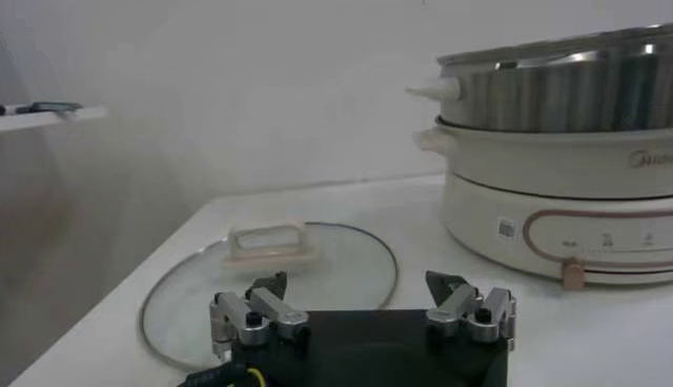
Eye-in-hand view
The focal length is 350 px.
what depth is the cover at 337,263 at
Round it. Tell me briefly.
I'd say 17 inches.
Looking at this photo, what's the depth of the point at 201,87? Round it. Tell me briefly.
It's about 27 inches away.
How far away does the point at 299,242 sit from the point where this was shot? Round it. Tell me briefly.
It's 16 inches away.
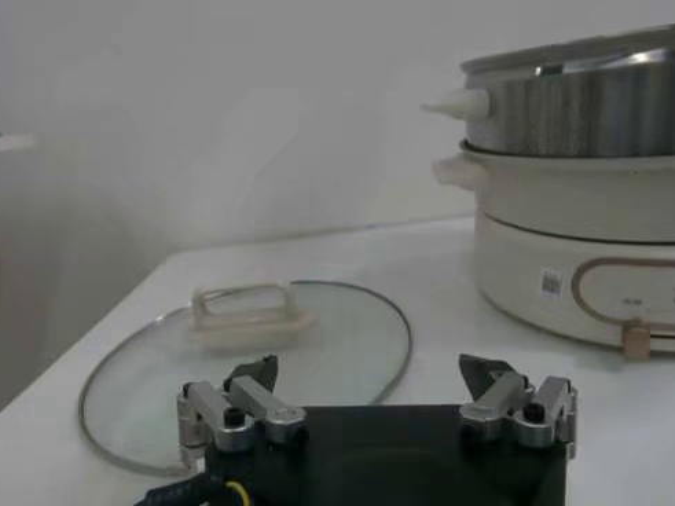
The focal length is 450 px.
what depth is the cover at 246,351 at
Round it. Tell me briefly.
I'd say 16 inches.
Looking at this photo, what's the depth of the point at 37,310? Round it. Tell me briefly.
It's about 32 inches away.
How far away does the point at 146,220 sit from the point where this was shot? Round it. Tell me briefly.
It's 29 inches away.
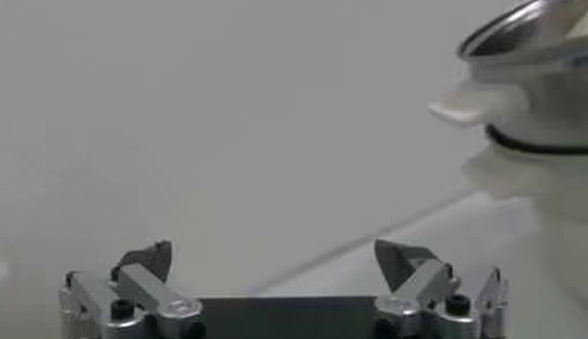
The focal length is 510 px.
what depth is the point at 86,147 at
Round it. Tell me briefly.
I'd say 26 inches.
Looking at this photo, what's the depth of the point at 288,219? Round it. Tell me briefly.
It's about 28 inches away.
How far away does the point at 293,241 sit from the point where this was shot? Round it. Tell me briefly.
It's 28 inches away.
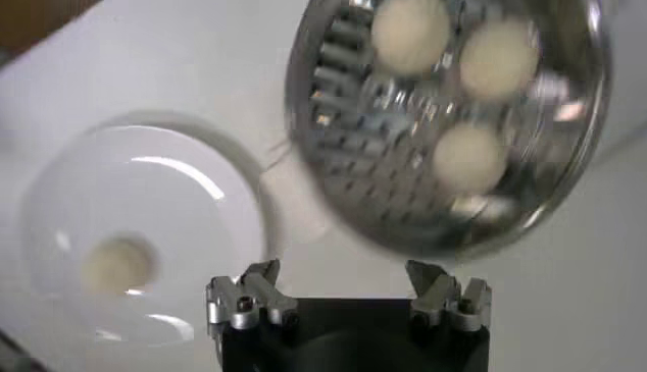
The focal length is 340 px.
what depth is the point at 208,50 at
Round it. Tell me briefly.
I'd say 17 inches.
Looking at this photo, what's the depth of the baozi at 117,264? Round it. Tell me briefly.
It's about 19 inches away.
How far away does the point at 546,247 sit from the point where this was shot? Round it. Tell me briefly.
It's 22 inches away.
